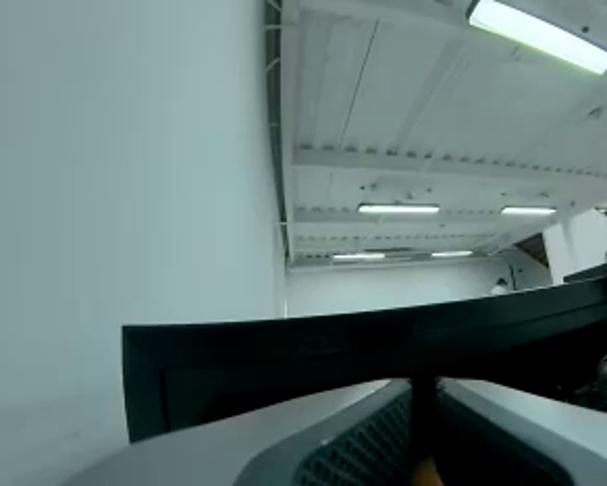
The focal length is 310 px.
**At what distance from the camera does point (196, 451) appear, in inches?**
2.9 in

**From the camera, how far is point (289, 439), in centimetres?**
7.6 cm

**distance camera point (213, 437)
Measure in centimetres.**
8.0 cm

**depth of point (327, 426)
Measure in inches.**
3.2 in

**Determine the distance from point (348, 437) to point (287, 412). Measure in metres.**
0.020 m

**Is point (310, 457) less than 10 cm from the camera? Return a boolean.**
true

